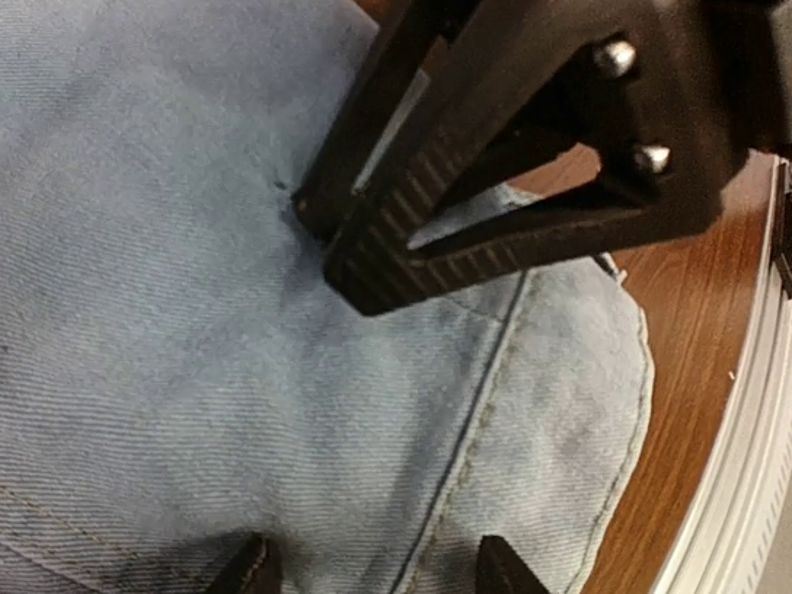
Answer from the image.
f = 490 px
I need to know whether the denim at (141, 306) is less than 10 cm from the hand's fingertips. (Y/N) Y
